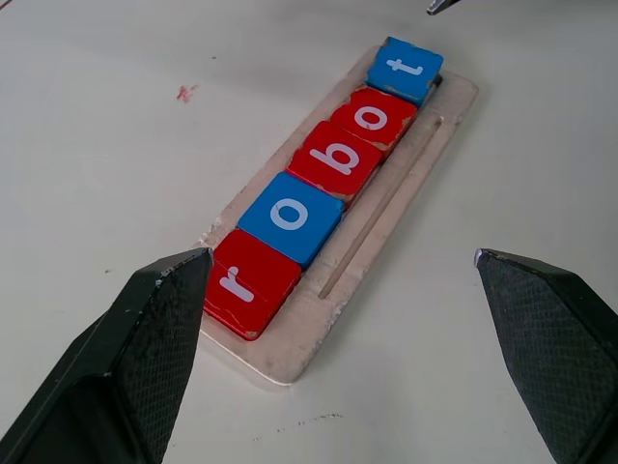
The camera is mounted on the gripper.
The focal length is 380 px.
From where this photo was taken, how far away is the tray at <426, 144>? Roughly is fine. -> About 18 cm from the camera.
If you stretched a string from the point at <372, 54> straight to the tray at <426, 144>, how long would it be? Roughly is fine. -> approx 6 cm
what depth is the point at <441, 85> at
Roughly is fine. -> That's 20 cm.
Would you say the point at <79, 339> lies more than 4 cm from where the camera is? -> Yes.
